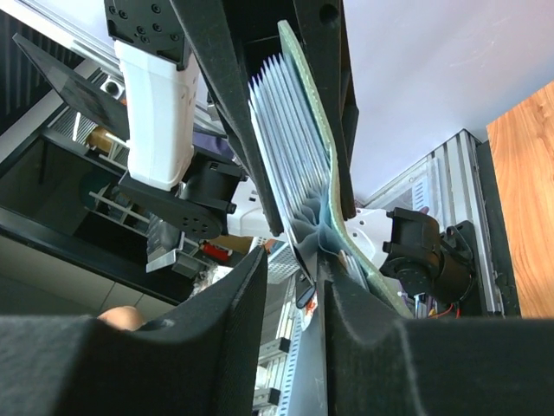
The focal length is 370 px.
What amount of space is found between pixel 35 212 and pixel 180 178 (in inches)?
171.81

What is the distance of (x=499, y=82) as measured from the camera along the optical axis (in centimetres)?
57.9

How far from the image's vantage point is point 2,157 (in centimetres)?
389.5

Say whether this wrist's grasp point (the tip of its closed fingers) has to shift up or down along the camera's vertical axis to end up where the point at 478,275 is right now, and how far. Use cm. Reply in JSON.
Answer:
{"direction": "down", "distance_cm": 7.1}

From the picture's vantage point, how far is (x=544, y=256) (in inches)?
16.16

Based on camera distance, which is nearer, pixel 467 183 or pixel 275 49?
pixel 275 49

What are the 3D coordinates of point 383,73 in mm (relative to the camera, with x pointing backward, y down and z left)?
(-620, -230, -183)

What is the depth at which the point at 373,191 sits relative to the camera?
84.2 centimetres

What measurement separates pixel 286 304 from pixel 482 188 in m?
0.579

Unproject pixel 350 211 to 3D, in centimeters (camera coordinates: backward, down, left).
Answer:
(-15.7, 0.2, -3.1)

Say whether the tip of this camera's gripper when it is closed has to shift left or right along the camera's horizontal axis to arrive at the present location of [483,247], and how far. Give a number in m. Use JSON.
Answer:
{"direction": "right", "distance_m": 0.282}

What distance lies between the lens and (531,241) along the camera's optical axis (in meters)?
0.434

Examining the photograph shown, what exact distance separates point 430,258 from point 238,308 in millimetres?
383

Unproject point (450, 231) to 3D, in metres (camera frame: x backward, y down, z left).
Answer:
(-0.547, 0.037, -0.265)

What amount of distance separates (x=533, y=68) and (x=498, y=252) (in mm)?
303

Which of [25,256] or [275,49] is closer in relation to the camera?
[275,49]

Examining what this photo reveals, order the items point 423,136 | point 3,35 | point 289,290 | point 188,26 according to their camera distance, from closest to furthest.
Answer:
point 188,26
point 423,136
point 289,290
point 3,35

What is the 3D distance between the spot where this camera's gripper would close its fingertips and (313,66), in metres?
0.077

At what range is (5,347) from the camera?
0.034 meters

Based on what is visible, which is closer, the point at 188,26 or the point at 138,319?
the point at 188,26

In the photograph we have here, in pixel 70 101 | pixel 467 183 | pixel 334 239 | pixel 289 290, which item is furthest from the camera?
pixel 289 290

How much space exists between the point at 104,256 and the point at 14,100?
1.791 meters

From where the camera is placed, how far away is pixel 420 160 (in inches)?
28.94

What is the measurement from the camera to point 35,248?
3.825 metres

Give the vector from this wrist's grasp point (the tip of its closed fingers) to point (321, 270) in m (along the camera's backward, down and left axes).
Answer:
(0.032, 0.001, -0.007)

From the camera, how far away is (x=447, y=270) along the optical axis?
0.454 metres
